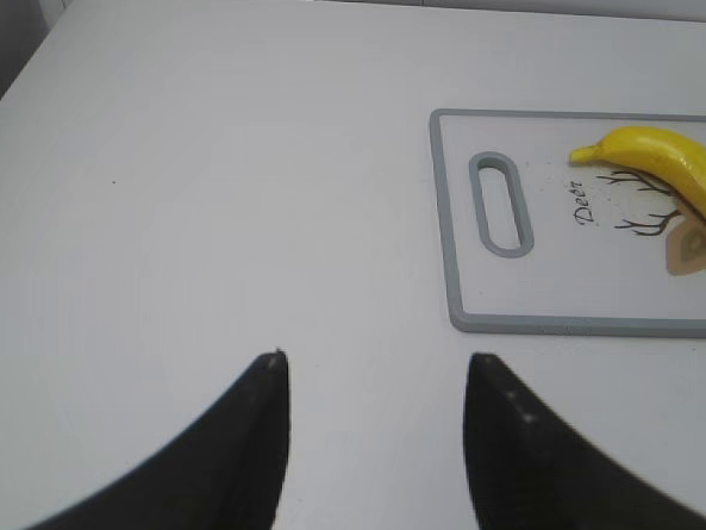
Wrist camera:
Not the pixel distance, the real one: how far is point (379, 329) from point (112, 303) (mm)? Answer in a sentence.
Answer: I get 180 mm.
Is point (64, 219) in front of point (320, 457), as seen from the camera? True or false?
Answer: False.
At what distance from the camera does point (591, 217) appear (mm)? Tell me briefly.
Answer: 448 mm.
